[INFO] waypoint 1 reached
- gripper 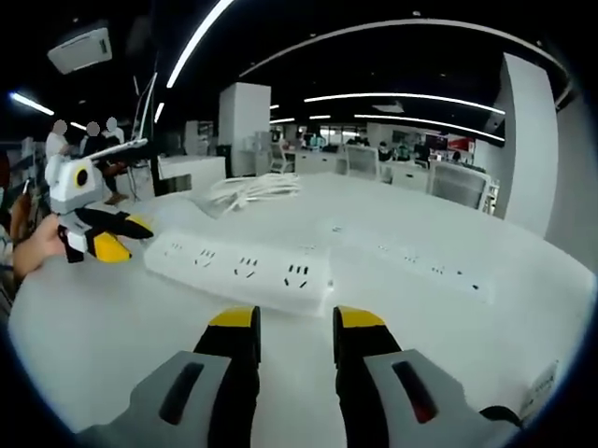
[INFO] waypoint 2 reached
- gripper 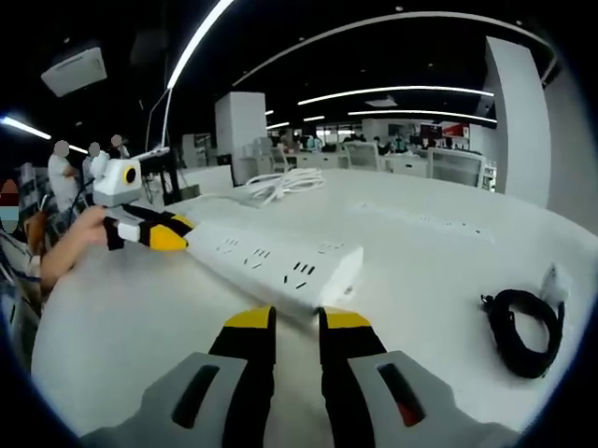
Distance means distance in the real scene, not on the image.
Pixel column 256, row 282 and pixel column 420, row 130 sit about 4.9 m from each other.
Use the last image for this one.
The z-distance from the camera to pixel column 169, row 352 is 0.1 m.
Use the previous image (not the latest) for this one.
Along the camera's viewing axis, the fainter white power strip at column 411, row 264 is 0.2 m out.
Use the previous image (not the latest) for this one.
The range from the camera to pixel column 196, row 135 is 4.2 m.
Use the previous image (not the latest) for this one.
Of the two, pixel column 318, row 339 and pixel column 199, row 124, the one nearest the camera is pixel column 318, row 339.
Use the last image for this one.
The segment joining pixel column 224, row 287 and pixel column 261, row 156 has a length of 3.4 m.
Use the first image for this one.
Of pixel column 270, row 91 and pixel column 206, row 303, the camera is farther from pixel column 270, row 91.
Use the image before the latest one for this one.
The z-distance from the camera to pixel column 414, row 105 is 3.4 m.
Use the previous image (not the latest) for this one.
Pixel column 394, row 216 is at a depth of 0.4 m.
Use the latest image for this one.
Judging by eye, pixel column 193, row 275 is 0.2 m from the camera.
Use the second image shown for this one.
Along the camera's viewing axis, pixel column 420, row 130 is 3.5 m out.
